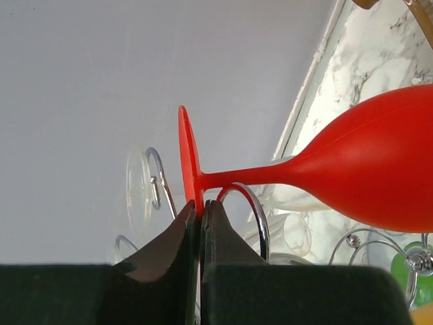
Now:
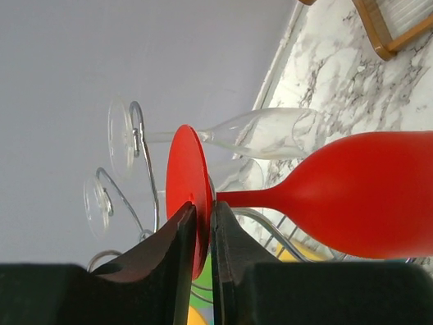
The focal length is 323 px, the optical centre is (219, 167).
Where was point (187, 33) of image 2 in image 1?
[216, 49]
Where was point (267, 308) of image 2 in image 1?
on the gripper
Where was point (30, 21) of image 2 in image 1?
[49, 41]
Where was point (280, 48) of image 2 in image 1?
[315, 62]
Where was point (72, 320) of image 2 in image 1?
on the gripper
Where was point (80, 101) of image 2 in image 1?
[102, 125]
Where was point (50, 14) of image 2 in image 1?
[70, 32]
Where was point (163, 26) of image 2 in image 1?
[191, 42]
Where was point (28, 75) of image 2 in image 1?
[46, 99]
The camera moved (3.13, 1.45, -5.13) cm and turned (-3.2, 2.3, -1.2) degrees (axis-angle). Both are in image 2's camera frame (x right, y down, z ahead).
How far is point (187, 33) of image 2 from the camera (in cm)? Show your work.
Match in image 1: (216, 49)
Lens distortion: small
With the camera's turn undone = (216, 49) rotated by (3.2, -2.3, 1.2) degrees = (206, 28)
Parallax in x = 206 - 187 = 19 px
Pixels from centre = 206 - 219 = -13 px
Depth = (focal length * move right - pixels from centre * move ahead) / parallax = (323 * 3.13 - (-13) * (-5.13)) / 19 = (1010.99 - 66.69) / 19 = 944.3 / 19 = 49.7 cm
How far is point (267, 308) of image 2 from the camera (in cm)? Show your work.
Match in image 1: it moves with the camera, so can't triangulate
Depth ~ 3.1 cm
